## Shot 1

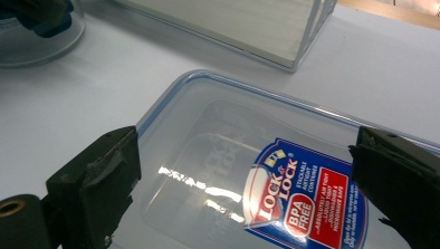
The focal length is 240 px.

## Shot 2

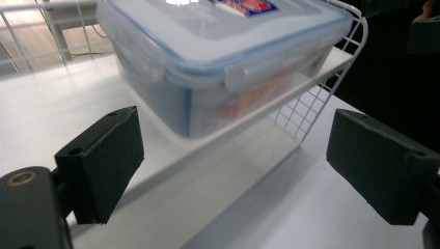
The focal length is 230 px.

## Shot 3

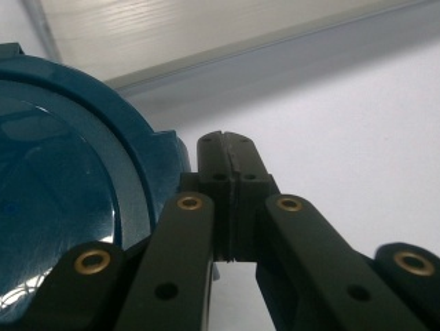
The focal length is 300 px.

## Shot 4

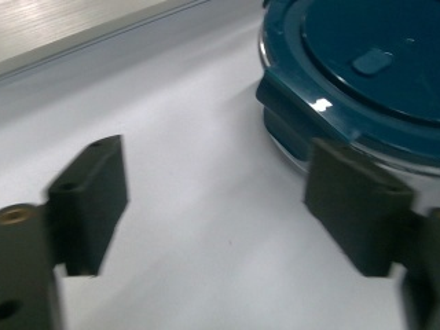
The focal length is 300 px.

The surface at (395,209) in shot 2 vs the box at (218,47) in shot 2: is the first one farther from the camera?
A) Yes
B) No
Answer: B
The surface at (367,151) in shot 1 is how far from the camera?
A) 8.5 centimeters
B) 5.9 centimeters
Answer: A
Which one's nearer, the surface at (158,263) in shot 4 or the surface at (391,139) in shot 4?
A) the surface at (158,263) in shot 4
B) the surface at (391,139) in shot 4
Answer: B
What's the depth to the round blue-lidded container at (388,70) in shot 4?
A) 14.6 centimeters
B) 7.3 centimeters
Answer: A
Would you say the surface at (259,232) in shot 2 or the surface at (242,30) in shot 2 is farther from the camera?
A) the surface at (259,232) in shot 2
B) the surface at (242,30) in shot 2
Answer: A
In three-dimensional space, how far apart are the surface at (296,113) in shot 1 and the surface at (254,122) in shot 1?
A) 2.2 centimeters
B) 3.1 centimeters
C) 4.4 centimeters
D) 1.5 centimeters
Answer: C
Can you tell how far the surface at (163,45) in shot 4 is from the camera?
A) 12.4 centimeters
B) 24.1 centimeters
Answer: B
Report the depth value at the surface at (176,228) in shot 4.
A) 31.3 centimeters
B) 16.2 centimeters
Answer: B
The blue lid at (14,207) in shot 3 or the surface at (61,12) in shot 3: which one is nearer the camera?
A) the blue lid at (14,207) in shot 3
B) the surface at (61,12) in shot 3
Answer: A
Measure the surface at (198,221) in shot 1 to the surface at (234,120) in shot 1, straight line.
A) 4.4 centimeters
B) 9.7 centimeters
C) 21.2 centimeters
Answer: B
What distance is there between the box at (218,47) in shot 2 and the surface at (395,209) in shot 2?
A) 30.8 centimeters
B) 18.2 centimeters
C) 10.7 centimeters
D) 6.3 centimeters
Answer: C
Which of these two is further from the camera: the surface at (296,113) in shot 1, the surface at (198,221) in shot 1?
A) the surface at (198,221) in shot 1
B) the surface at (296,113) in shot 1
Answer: B
